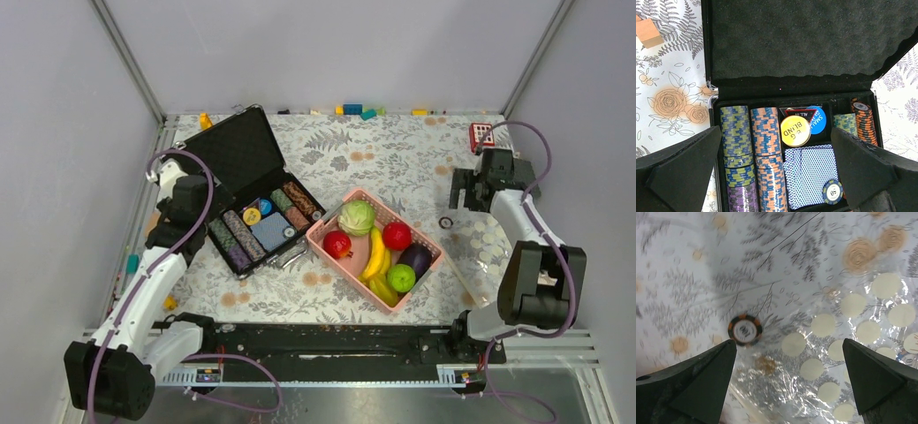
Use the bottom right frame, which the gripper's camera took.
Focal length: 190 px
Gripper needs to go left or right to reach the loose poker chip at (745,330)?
Should be left.
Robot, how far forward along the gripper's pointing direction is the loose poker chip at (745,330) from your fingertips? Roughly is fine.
About 5cm, forward only.
